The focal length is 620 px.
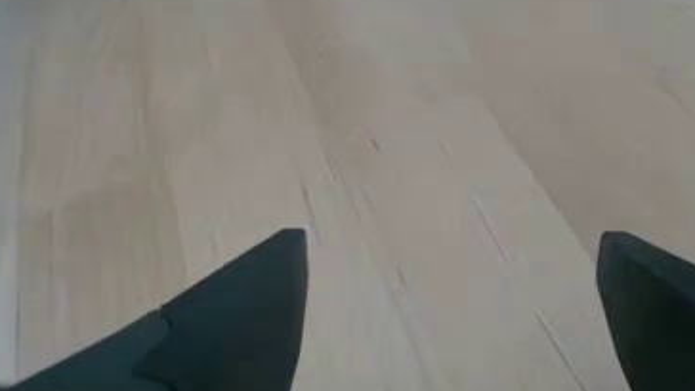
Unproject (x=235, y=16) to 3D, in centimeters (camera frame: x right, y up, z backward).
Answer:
(-4.3, 7.0, -24.2)

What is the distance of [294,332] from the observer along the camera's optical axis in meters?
0.094

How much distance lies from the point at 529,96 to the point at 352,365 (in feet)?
0.310

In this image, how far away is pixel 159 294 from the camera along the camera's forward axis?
0.569 feet

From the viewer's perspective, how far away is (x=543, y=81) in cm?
18.5

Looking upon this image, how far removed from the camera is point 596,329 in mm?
138

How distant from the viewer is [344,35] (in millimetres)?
220

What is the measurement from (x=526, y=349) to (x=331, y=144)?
85 mm

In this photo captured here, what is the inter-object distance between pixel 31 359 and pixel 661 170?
172 mm

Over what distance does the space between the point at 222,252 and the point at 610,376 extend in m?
0.104

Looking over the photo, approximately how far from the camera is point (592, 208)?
0.156 metres

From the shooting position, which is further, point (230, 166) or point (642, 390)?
point (230, 166)

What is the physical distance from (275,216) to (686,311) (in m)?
0.120

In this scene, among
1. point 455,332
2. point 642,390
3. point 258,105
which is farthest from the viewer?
point 258,105

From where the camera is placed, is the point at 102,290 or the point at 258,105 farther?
the point at 258,105

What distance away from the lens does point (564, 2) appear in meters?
0.204

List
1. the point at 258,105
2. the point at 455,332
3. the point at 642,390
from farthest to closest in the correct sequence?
the point at 258,105 → the point at 455,332 → the point at 642,390

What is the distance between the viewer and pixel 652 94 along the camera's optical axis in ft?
0.565

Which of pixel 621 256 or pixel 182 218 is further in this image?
pixel 182 218

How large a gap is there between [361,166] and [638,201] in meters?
0.077

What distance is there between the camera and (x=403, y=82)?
0.652ft

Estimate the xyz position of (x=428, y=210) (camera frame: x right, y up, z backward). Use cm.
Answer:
(2.2, -0.4, -16.8)

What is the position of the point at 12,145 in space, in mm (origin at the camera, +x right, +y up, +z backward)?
(-116, 18, -226)
